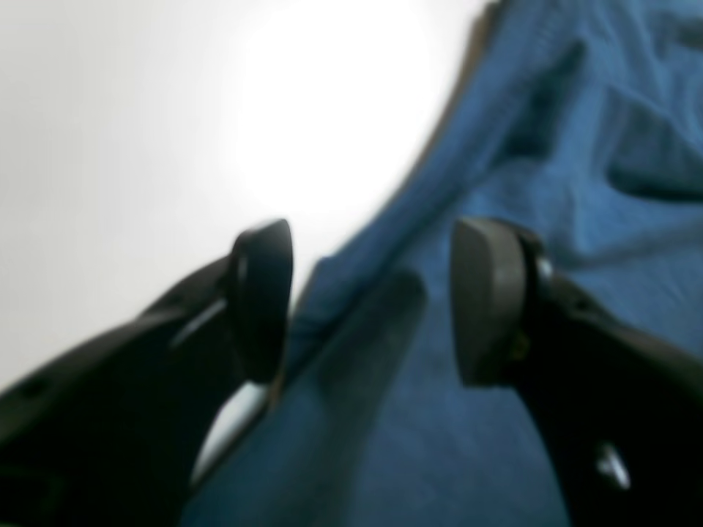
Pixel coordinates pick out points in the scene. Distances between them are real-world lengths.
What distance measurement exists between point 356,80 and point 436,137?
0.134 feet

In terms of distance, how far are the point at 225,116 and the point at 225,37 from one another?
2.7 cm

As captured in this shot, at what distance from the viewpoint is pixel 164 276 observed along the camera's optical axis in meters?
0.133

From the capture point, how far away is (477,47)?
17.8cm

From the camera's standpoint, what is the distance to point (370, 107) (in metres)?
0.158

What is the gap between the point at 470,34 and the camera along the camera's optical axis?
6.96 inches

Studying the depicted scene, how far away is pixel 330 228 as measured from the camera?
152mm

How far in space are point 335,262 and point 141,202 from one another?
67 millimetres

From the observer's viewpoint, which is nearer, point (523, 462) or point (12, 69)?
point (12, 69)

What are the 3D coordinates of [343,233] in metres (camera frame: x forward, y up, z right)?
(0.154, 0.011, -0.003)

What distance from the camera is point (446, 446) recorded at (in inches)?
6.45

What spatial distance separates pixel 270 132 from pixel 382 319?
0.079 m

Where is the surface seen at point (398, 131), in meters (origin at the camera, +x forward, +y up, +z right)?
(0.163, 0.054, 0.019)

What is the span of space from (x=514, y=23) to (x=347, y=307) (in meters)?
0.155

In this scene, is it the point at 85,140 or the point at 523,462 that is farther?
the point at 523,462

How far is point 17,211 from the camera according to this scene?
0.118 m

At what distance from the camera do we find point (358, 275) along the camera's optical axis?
153mm

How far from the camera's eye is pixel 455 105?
17.4 cm

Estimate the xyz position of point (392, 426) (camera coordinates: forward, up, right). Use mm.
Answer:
(154, -64, 16)

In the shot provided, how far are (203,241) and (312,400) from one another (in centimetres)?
6.8
